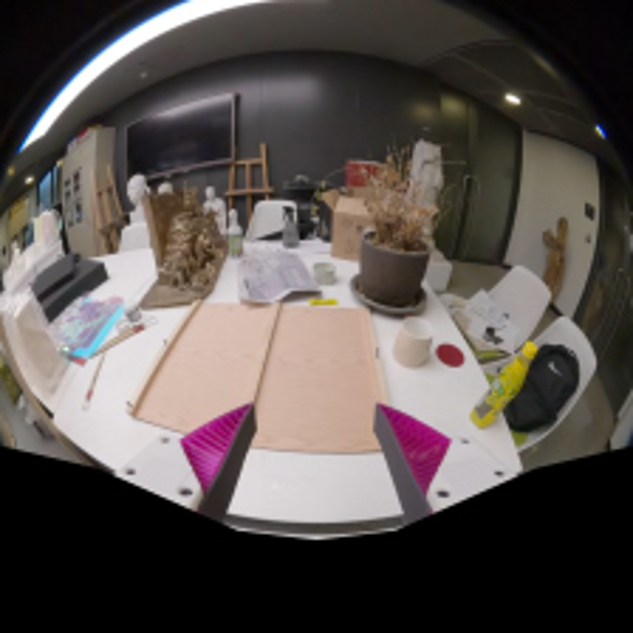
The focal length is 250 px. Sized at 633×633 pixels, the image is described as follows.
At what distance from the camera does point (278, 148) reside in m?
2.153

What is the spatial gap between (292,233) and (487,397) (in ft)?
3.488

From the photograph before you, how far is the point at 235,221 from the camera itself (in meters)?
0.993

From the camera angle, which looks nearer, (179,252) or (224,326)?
(224,326)

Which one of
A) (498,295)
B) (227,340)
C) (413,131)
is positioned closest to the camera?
(227,340)

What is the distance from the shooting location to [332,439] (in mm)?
424

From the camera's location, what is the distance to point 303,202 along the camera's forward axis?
2.107 m

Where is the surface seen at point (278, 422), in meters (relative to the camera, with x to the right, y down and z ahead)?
(-0.076, 0.209, 0.450)

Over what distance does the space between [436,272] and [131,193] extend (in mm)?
3418

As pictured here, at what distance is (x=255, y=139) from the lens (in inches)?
81.50

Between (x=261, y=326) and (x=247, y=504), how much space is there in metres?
0.479

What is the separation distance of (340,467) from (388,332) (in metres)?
0.419

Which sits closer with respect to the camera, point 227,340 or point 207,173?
point 227,340

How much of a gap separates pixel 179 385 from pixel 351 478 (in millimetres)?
426

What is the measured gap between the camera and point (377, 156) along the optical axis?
2.272 meters

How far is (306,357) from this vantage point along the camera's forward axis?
602 millimetres

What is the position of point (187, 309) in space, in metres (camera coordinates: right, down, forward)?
(-0.433, -0.021, 0.750)

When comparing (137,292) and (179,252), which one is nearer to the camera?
(179,252)

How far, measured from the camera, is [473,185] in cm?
253.5

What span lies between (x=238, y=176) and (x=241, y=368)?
250.6 centimetres

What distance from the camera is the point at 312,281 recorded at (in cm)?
87.7

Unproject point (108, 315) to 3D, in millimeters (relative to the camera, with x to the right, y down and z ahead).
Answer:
(-753, -2, 649)

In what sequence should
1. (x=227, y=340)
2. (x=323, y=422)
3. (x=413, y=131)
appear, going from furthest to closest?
(x=413, y=131) > (x=227, y=340) > (x=323, y=422)
